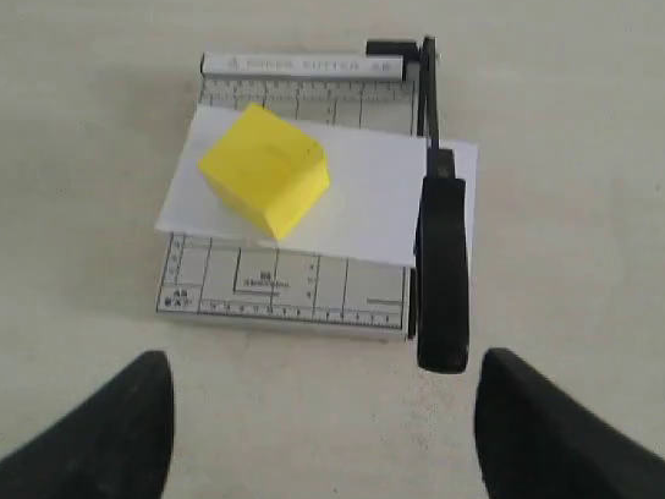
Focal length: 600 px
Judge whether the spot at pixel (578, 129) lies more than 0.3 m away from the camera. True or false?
True.
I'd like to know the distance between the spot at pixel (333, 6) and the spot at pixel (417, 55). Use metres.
They're about 0.123 m apart.
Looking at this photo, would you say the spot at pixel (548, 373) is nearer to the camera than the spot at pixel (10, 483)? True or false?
False.
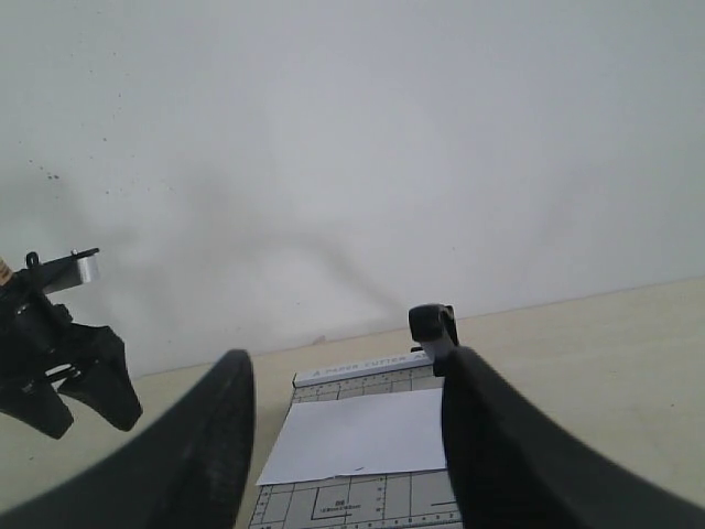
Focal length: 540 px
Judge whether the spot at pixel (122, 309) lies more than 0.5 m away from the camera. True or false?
True.
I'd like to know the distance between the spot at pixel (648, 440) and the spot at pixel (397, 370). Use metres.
They're about 0.240 m apart.
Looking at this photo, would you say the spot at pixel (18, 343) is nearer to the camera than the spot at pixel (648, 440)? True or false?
True.
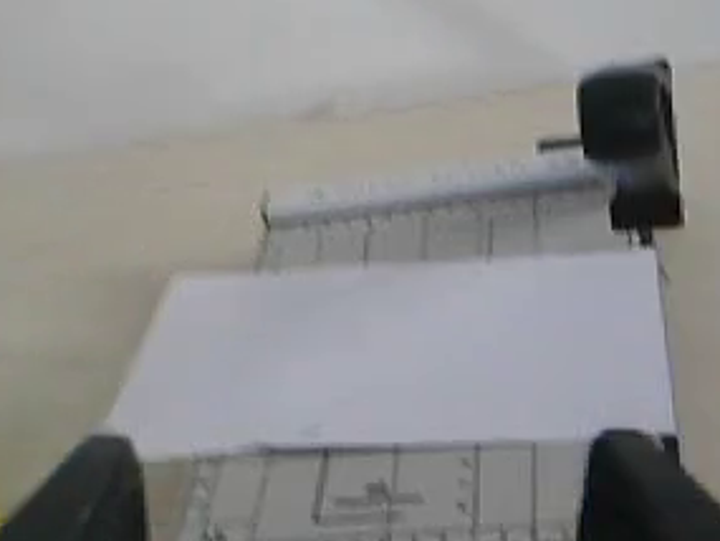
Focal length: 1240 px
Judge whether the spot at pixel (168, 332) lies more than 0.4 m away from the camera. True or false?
True.
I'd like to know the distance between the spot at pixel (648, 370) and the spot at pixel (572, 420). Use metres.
They're about 0.035 m apart.
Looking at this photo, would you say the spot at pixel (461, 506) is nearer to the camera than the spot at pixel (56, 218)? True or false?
True.
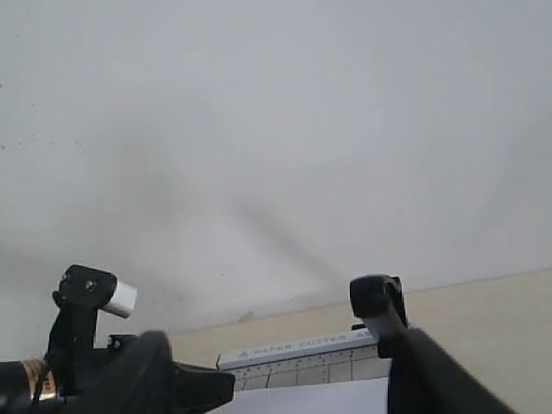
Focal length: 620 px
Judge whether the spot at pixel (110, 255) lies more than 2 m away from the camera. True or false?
False.
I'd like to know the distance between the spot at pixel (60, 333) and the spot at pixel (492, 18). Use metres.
They're about 0.483 m apart.
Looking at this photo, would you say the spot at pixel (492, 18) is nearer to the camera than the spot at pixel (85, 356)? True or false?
False.
